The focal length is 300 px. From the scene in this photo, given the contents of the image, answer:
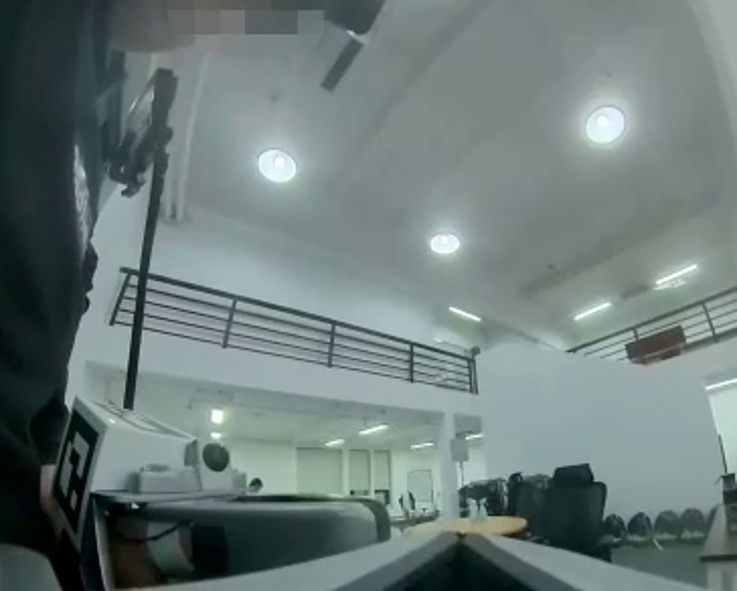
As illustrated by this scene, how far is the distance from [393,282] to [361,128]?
3201 millimetres

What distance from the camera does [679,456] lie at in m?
2.045

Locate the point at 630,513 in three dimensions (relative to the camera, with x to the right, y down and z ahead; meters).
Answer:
(3.178, 2.638, 2.181)

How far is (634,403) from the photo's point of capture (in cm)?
284.8

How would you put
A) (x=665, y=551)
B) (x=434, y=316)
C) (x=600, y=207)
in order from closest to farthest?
(x=665, y=551), (x=600, y=207), (x=434, y=316)

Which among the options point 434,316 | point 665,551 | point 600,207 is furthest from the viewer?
point 434,316

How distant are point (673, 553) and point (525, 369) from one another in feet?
11.820

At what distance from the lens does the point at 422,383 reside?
516.5cm

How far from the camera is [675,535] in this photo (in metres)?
1.531

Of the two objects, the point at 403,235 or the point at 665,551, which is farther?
the point at 403,235

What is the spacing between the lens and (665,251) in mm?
5010

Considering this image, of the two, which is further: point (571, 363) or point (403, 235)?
point (403, 235)

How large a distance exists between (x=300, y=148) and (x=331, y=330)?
9.169ft

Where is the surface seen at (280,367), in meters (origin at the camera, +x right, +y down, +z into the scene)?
(-1.247, 0.949, 4.271)

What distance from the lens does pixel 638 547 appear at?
5.928 ft

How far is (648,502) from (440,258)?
18.598 feet

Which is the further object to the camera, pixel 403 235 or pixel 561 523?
pixel 403 235

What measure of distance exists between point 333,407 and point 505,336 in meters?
5.210

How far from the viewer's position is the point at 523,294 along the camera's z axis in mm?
6890

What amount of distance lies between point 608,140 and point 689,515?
4844 mm

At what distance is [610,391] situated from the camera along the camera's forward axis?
3.214 meters

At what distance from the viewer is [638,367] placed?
3.021 meters

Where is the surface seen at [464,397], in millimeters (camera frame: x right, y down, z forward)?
(1792, 1932, 5372)
